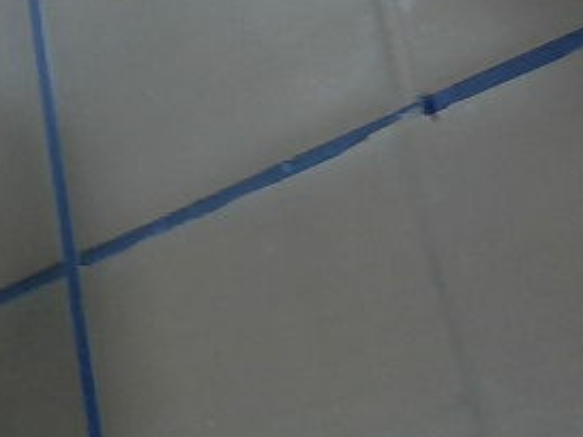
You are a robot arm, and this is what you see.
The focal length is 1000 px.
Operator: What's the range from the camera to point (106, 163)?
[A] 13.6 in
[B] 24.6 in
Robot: [B]
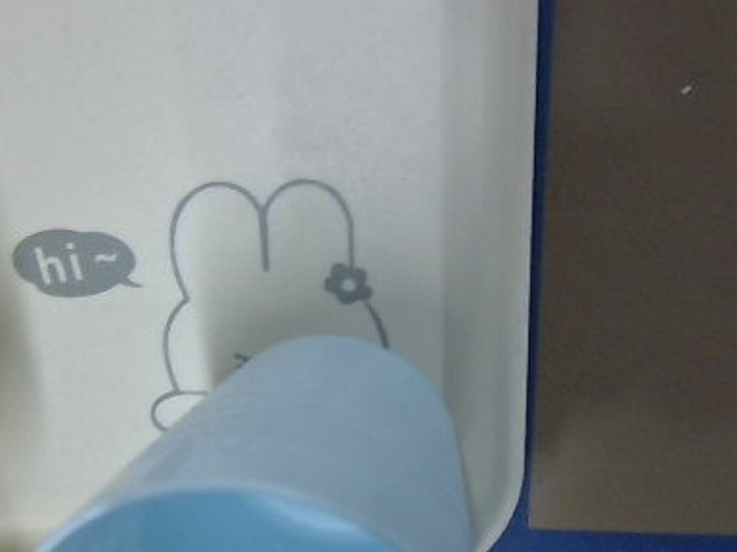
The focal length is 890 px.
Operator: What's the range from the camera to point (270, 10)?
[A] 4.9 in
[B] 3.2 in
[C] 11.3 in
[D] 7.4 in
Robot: [D]
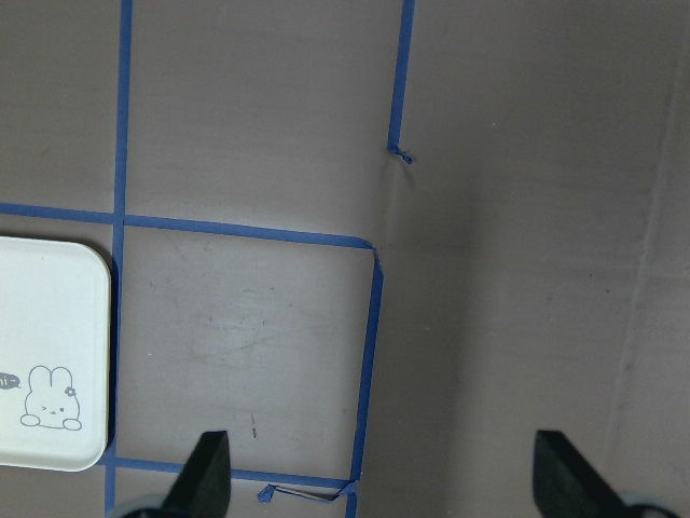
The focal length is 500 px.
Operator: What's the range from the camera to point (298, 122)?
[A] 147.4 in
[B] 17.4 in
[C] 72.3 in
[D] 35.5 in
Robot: [B]
